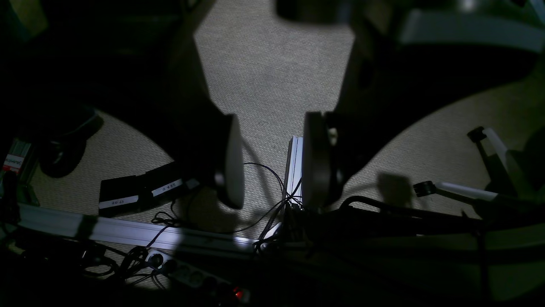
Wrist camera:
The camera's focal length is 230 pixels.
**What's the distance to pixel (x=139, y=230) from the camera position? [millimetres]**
The camera is 372 mm from pixel (x=139, y=230).

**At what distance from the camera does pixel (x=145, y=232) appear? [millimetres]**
I'd say 372 mm.

